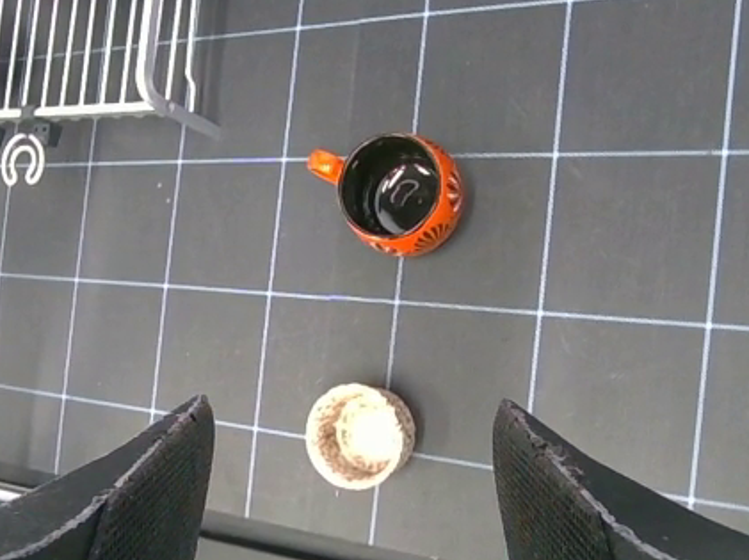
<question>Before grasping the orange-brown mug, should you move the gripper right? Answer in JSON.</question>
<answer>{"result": true}</answer>
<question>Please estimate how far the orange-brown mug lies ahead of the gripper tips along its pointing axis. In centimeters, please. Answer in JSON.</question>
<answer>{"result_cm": 31.4}</answer>
